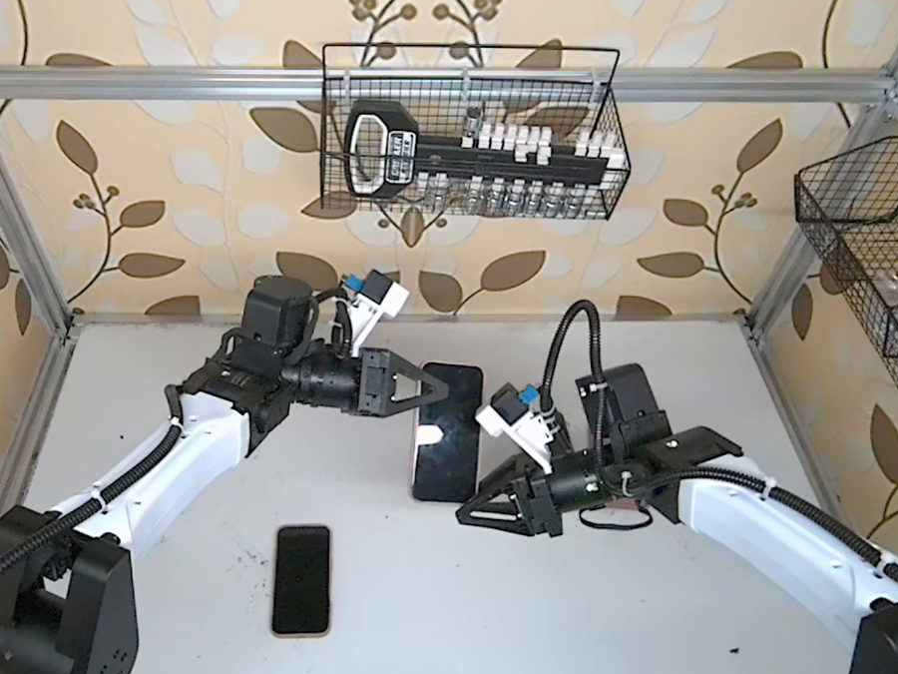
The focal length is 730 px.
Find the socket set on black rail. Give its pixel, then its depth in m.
(529, 170), 0.852 m
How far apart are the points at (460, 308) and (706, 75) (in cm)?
49.3
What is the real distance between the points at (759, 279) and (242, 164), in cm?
84.1
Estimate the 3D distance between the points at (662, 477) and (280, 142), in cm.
68.1
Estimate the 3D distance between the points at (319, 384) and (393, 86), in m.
0.439
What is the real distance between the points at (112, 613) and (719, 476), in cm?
45.8
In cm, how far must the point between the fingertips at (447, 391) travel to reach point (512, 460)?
10.1
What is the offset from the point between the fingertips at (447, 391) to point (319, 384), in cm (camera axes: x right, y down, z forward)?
-12.9, -0.7, -4.6
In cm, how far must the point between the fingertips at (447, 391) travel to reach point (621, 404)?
17.1
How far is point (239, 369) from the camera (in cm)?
67.2
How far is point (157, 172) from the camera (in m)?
1.052
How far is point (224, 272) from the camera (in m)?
1.191
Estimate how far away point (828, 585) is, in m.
0.491
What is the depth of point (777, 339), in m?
1.236
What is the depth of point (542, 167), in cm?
83.7
